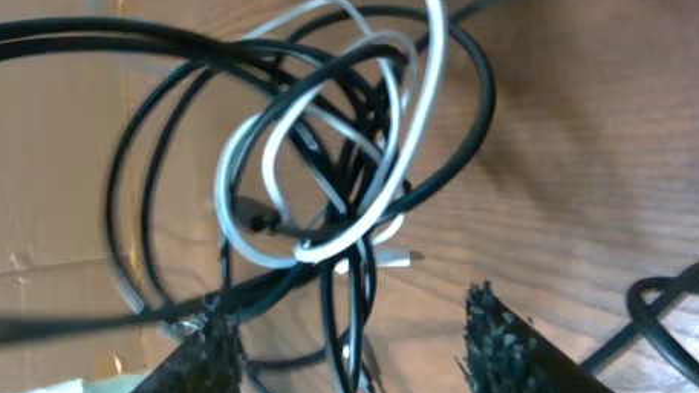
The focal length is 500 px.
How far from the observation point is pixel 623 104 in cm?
17.6

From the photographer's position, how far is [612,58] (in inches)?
6.99

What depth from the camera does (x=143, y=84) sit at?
0.749 metres

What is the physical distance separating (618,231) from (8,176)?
2.770 ft

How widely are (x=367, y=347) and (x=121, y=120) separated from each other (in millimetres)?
699

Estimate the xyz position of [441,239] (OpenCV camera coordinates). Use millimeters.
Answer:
(47, 22, 256)

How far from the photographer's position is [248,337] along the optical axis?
1.566 feet

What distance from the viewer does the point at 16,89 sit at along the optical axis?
74.4cm

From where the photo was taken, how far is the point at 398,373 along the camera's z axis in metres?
0.294

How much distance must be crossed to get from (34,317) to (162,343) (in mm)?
219

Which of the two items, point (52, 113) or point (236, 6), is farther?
point (52, 113)

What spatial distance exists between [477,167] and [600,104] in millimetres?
63

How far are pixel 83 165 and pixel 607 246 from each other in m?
0.826

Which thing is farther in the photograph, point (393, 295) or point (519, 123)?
point (393, 295)

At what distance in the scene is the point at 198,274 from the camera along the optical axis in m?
0.593

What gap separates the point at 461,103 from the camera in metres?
0.238

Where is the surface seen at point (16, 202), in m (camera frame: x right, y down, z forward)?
(-0.522, 0.010, 0.758)

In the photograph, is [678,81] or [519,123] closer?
[678,81]

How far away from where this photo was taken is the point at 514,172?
0.216 m

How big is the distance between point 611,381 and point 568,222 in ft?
0.198

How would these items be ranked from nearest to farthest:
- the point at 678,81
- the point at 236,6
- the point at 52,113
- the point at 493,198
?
the point at 678,81
the point at 493,198
the point at 236,6
the point at 52,113

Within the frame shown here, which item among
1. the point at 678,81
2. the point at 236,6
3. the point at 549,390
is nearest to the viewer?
the point at 549,390

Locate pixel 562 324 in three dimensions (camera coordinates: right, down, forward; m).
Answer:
(0.086, 0.052, 0.205)
